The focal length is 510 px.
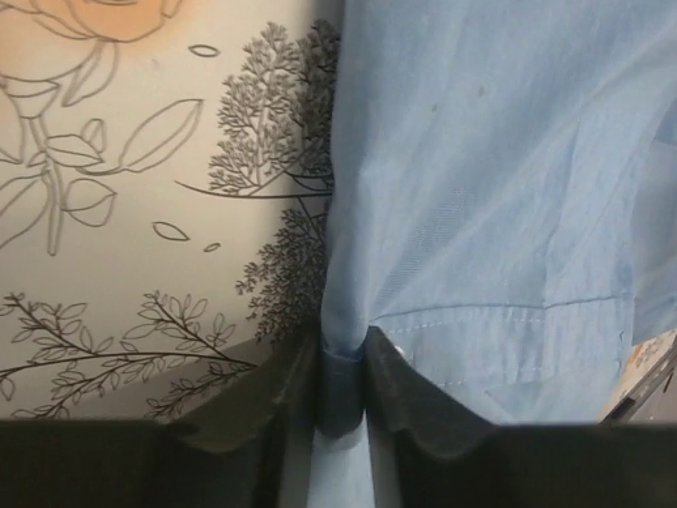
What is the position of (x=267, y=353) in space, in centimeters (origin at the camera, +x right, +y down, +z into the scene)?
(-2.0, 2.8, 14.2)

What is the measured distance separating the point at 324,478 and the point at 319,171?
10.1 cm

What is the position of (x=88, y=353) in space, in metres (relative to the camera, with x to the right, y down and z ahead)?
(-0.052, 0.021, 0.106)

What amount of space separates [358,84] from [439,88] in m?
0.027

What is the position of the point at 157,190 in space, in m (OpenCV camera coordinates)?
(-0.037, -0.013, 0.104)

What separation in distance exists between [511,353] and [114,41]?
0.583ft

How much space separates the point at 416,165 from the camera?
14.2 centimetres

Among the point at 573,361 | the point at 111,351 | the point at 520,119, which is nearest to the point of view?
the point at 111,351

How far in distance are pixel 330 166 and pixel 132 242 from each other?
2.12 inches

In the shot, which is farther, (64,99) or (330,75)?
(330,75)

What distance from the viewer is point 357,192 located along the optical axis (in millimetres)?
127

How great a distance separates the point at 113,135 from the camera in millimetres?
95

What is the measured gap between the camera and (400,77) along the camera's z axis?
0.126m

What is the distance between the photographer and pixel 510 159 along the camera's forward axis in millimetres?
165

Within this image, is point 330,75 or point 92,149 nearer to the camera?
point 92,149

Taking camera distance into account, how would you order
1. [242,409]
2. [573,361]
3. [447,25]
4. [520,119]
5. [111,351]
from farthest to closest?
[573,361] → [520,119] → [447,25] → [111,351] → [242,409]

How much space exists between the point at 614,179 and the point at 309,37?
0.170 metres

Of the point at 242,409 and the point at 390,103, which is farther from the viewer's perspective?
the point at 390,103

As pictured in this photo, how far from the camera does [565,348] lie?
23.2 cm

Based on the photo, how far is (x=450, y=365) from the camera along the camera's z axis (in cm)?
18.3

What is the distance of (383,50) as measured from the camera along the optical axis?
0.398 feet

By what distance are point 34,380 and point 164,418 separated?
0.034 meters

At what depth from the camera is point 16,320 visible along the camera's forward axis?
0.094 meters
